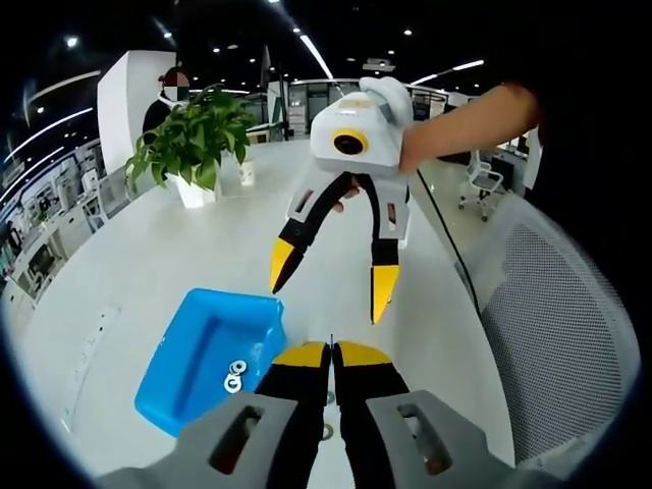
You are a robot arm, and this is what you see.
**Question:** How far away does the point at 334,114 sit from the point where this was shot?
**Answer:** 13.7 cm

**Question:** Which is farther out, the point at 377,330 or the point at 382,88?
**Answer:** The point at 377,330

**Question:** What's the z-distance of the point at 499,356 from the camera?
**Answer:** 19.4 cm

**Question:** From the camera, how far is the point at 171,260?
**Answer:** 34.3 cm

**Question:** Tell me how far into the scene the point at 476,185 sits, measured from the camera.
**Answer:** 187.6 cm

